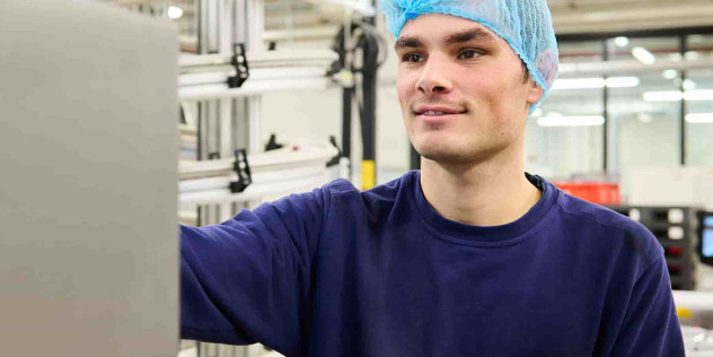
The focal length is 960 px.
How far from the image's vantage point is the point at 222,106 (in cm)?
210

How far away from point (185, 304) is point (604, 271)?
0.58 m

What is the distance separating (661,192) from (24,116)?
6.48 m

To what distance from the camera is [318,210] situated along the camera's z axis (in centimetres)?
139

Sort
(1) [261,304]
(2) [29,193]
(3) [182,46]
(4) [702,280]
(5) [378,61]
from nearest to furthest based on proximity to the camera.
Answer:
(2) [29,193], (1) [261,304], (3) [182,46], (5) [378,61], (4) [702,280]

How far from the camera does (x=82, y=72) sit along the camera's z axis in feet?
1.37

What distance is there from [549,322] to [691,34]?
10.3 m

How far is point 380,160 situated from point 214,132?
388 inches

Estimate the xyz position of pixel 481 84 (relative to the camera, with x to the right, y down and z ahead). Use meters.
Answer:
(0.17, -0.13, 1.31)

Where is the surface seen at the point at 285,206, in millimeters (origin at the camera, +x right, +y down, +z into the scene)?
(-101, 40, 1368)

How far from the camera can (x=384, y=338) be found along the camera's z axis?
1292mm

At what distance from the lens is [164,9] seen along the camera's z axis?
2266 mm

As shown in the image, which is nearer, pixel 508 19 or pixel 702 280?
pixel 508 19

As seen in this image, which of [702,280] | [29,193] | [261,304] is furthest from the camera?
[702,280]

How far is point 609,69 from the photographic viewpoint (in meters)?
8.57

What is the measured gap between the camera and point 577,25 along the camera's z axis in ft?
35.5

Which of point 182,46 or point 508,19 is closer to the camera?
point 508,19

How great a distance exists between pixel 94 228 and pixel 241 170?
5.10 ft

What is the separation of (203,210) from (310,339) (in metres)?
0.87

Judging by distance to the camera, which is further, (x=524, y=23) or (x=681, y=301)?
(x=681, y=301)

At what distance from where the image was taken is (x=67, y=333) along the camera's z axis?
41 cm

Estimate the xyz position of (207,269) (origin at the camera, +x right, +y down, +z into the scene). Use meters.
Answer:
(-0.18, 0.11, 1.12)

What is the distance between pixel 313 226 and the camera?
54.0 inches
